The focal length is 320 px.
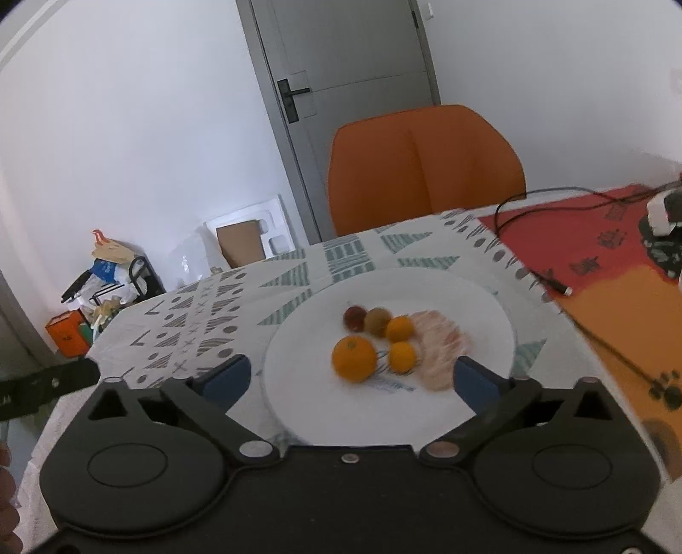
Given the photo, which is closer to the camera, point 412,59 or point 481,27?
point 481,27

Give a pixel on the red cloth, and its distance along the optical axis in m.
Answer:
(597,243), 0.346 m

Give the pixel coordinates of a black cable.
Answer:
(561, 192)

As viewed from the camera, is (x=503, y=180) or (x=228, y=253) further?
(x=228, y=253)

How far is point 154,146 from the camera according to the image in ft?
4.59

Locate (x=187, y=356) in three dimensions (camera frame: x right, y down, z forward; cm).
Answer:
(-19.5, 8.9, 33.9)

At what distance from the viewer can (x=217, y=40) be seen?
3.844 feet

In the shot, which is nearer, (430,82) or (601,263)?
(601,263)

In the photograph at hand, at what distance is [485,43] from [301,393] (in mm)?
1292

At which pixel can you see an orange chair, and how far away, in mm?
[426, 166], 728 mm

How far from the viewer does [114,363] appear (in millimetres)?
374

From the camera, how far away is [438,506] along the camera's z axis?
0.04 metres

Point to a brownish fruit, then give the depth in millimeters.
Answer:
(377, 321), 294 millimeters

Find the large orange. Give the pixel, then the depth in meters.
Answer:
(355, 358), 0.255 meters

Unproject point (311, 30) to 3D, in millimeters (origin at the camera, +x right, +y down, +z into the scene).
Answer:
(-195, -1259, 1217)

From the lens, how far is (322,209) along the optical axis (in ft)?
5.62

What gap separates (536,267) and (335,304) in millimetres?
248

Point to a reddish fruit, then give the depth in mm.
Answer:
(354, 318), 311 mm

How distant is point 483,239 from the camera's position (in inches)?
15.33

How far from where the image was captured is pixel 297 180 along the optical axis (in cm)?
161.9

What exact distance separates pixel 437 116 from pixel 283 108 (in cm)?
101.8

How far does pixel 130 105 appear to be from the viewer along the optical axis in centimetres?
124.7

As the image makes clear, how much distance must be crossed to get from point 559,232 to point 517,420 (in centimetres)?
43.6
